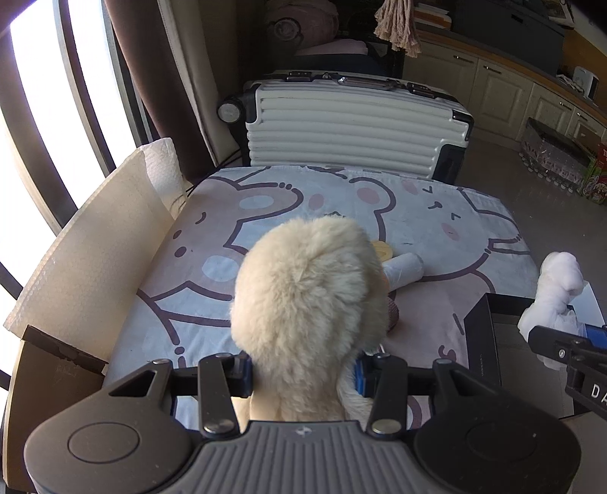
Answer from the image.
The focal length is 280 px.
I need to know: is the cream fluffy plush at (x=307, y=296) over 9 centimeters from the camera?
Yes
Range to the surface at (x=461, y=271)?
Around 0.421 meters.
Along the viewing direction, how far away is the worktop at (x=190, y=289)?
Roughly 0.416 meters from the viewpoint.
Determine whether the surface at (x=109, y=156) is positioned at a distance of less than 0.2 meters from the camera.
No
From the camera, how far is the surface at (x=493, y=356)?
Roughly 0.267 meters.
